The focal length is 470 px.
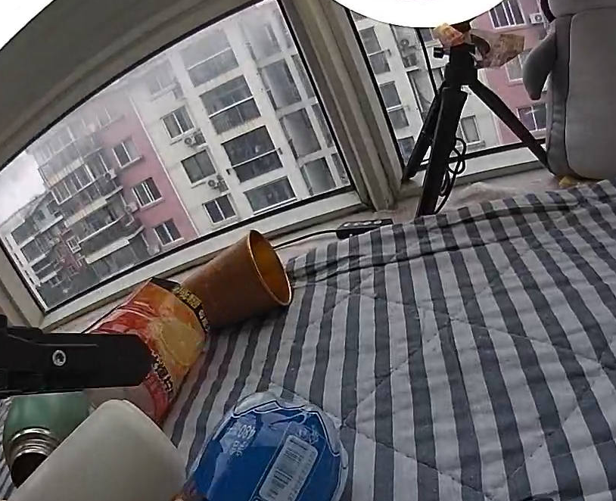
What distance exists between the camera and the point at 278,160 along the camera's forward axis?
626 mm

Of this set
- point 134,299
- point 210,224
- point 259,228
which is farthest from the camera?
point 210,224

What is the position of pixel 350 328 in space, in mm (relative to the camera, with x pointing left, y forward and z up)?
(-30, 331, -56)

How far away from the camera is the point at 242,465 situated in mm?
163

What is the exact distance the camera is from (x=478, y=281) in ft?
1.054

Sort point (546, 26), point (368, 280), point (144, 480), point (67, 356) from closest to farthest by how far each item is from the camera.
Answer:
point (67, 356) < point (144, 480) < point (368, 280) < point (546, 26)

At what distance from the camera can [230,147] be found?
629mm

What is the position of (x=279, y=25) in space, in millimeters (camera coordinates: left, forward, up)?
(42, 540, 287)

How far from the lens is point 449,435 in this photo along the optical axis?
20.6cm

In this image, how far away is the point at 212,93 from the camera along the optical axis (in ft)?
1.958

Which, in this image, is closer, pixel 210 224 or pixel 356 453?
pixel 356 453

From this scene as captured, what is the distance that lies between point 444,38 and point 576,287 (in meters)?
0.259

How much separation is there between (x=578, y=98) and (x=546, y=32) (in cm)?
8.9

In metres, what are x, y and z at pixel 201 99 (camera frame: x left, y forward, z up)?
(0.144, 0.602, 0.209)

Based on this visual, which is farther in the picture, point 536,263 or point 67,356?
point 536,263

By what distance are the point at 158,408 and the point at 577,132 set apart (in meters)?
0.460

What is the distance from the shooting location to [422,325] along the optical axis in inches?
11.70

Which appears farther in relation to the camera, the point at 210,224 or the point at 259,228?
the point at 210,224

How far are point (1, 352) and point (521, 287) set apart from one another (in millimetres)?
294

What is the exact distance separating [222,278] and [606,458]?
30.6 centimetres

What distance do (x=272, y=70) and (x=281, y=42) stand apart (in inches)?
1.58

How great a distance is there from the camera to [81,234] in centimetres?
72.6

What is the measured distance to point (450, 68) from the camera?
41.6 cm
